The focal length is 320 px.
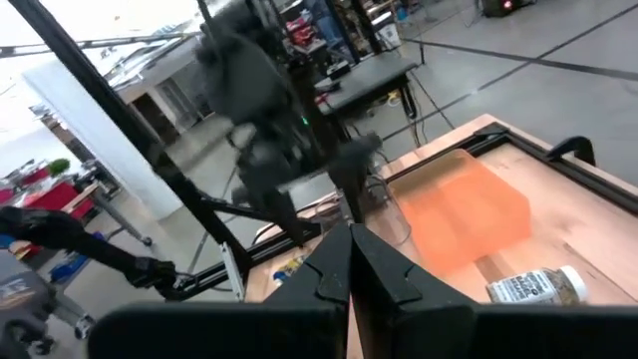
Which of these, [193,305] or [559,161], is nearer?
[193,305]

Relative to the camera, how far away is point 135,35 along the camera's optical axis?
4298 millimetres

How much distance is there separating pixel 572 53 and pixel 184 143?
205.27 inches

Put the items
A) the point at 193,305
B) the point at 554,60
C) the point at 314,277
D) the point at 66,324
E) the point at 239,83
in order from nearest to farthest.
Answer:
the point at 193,305 → the point at 314,277 → the point at 239,83 → the point at 554,60 → the point at 66,324

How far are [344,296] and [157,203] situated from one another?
15.099 feet

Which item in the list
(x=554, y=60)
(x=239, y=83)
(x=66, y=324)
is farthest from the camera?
(x=66, y=324)

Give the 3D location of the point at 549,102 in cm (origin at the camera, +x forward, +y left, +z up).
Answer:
(237.7, -169.1, 59.0)

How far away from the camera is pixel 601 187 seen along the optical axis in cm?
52.3

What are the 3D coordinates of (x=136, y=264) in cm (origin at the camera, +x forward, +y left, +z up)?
(86.4, 49.6, -22.2)

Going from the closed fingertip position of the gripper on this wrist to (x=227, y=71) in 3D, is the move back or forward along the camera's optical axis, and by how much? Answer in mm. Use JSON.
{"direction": "forward", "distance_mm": 161}

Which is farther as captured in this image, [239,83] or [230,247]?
[230,247]

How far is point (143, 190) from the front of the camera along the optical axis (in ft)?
13.23

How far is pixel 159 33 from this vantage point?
15.429 feet

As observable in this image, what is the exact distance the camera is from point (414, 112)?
1697mm

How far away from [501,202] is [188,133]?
5.70 metres

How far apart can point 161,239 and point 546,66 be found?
4355 mm

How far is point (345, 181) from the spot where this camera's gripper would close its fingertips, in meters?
0.24

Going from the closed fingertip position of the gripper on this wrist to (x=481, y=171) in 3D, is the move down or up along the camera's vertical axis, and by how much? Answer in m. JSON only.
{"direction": "up", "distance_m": 0.040}

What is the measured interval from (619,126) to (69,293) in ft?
17.43

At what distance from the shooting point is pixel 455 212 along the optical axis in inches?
26.15

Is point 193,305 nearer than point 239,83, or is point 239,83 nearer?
point 193,305

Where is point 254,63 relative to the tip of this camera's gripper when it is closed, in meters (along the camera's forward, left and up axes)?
(0.158, 0.065, 0.116)

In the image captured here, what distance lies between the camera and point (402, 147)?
9.365ft

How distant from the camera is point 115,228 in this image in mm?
3969

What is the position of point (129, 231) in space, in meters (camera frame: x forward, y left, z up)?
(3.839, 2.286, -0.593)

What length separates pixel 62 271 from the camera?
126.85 inches

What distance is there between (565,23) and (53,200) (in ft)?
17.83
